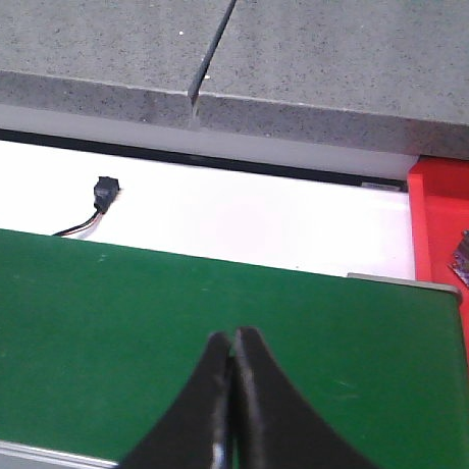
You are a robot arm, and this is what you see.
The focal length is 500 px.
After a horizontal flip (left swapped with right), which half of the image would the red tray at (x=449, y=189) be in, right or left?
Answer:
left
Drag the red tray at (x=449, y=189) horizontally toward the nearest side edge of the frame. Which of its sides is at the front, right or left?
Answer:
right
